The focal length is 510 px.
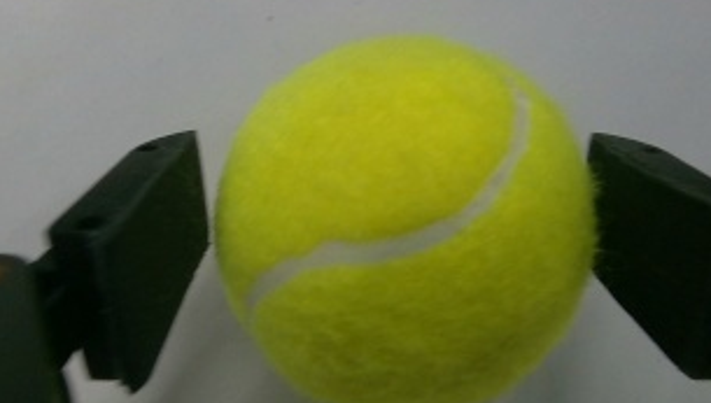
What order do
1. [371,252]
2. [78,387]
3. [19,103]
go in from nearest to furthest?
1. [371,252]
2. [78,387]
3. [19,103]

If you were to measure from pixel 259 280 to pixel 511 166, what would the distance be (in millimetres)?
36

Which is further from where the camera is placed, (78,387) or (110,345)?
(78,387)

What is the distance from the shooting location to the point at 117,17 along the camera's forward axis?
140mm

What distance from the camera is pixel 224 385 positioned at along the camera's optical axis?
0.364ft

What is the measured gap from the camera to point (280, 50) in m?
0.142

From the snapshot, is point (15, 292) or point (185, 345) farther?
point (185, 345)

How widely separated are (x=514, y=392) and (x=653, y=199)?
0.193 feet

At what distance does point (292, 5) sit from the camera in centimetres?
14.8

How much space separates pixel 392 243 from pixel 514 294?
19 millimetres

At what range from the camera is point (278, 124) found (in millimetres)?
69

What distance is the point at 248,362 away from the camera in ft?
0.371

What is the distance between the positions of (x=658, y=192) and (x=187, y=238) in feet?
0.267

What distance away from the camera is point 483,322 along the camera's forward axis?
67mm

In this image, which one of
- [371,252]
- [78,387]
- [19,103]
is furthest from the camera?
[19,103]

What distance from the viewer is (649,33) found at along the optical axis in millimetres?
161

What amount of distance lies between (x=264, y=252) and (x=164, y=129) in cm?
8.0

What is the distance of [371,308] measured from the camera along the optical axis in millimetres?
65

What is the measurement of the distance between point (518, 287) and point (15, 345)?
0.063m

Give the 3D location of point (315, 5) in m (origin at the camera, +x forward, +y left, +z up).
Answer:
(0.149, 0.012, 0.057)

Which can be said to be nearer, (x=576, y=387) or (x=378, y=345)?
(x=378, y=345)

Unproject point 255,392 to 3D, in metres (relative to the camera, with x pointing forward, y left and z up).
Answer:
(0.111, 0.022, -0.042)

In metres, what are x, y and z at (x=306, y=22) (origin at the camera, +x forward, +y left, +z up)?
(0.146, 0.014, 0.052)
